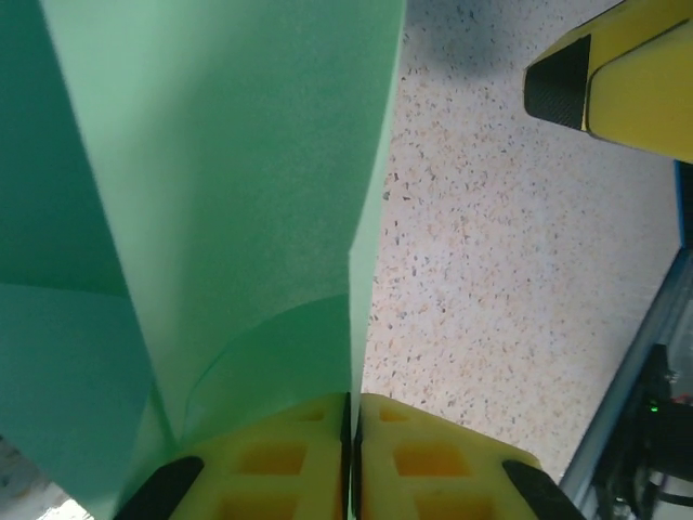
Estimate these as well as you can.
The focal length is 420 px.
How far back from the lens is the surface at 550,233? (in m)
0.266 m
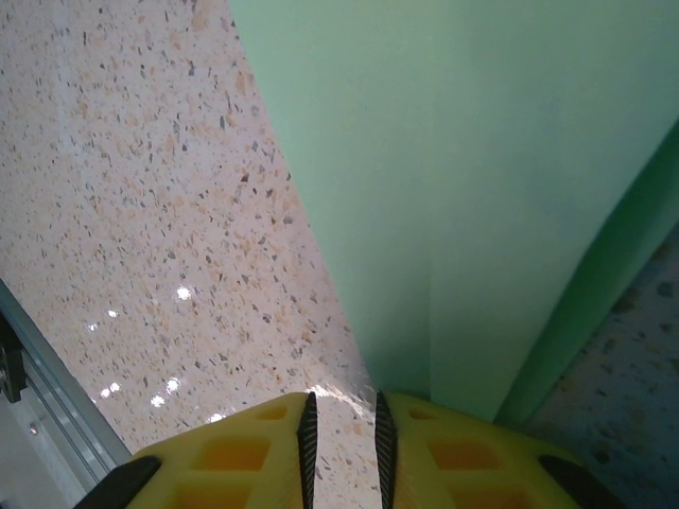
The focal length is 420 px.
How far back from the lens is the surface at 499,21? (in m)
0.061 m
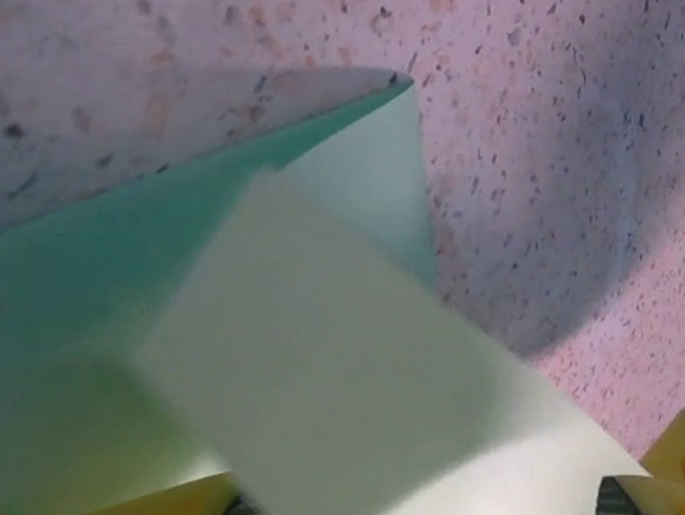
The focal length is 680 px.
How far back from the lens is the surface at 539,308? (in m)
0.167 m
